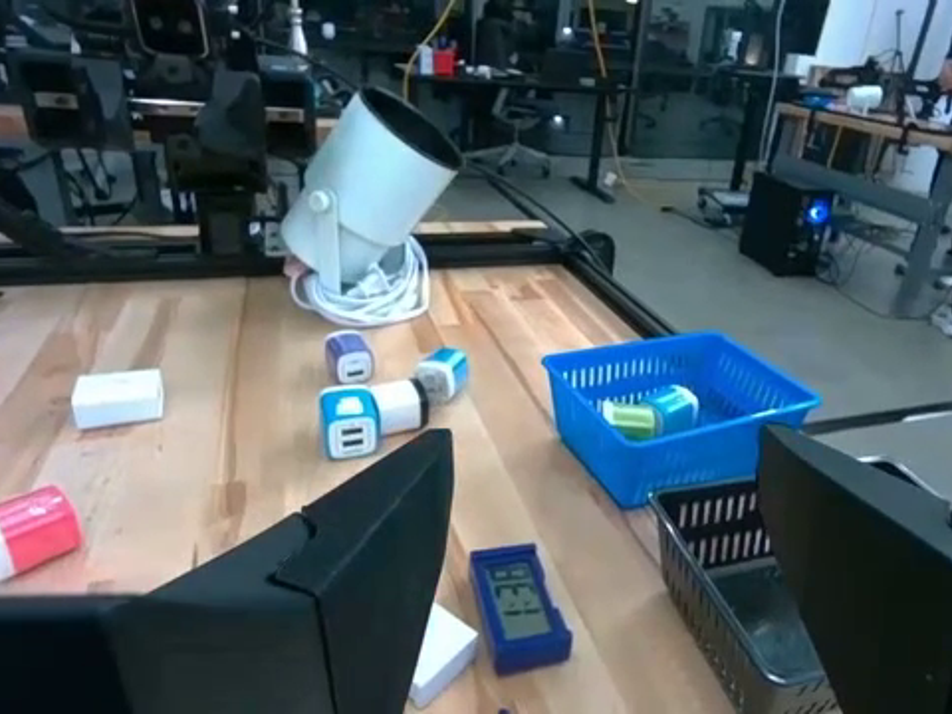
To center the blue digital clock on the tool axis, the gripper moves 2.7 cm left and 16.5 cm down.
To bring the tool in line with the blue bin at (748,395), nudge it right.
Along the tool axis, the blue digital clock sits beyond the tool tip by 14.0 cm.
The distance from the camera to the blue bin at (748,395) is 46.3 cm.
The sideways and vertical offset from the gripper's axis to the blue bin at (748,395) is 12.5 cm right and 13.3 cm down.
